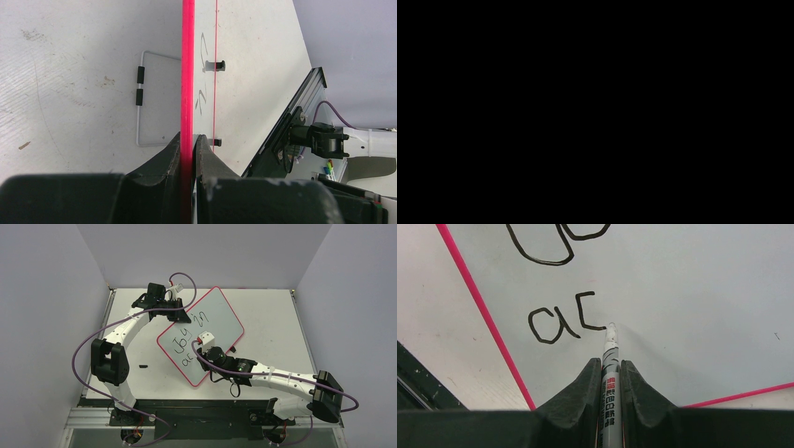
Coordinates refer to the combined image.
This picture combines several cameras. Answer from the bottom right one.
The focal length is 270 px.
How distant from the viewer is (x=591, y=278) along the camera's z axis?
199mm

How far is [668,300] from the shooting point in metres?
0.212

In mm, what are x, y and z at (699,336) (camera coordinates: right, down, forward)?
(92, 0, 232)

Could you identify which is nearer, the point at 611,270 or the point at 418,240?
the point at 611,270

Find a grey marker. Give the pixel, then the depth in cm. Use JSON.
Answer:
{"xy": [610, 370], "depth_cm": 13.1}

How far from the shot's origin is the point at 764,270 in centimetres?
20.4

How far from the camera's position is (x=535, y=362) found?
0.233 m

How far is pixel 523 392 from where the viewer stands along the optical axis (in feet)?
0.813

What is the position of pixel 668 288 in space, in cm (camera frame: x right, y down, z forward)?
(5.7, -3.7, 20.7)

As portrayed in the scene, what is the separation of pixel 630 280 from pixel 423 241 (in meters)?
0.326

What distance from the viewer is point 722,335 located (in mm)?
234

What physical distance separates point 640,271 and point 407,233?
35.8cm

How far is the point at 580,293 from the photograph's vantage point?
20.4cm

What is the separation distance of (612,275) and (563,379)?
10.4 cm

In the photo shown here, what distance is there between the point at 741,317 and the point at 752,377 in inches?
2.96

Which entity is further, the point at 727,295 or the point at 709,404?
the point at 709,404

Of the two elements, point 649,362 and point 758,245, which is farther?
point 649,362

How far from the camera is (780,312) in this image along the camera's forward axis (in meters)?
0.225
